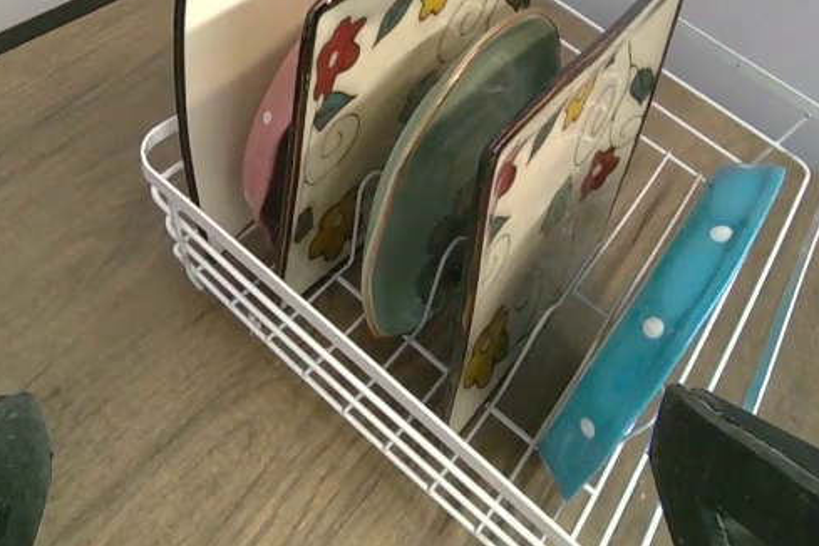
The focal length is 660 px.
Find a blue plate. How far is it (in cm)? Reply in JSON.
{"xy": [638, 354], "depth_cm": 26.9}
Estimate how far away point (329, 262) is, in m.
0.403
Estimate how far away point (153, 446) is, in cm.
35.0
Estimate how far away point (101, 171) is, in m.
0.448
